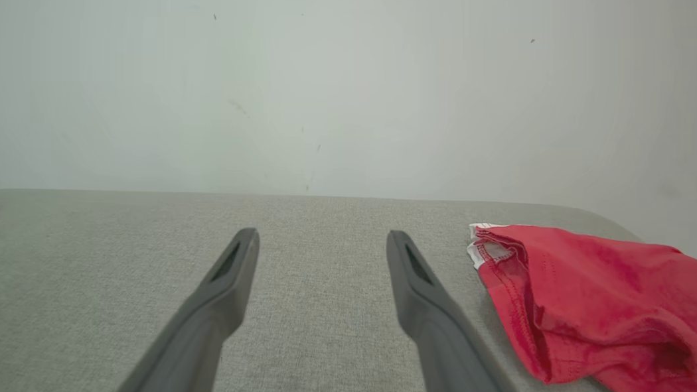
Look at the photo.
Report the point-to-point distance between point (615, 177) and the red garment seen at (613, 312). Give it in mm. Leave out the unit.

606

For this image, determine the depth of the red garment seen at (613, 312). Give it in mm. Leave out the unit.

208

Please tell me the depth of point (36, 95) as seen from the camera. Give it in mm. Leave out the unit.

642

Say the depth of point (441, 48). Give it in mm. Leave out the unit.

581

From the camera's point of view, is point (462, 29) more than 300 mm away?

yes

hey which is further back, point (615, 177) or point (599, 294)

point (615, 177)

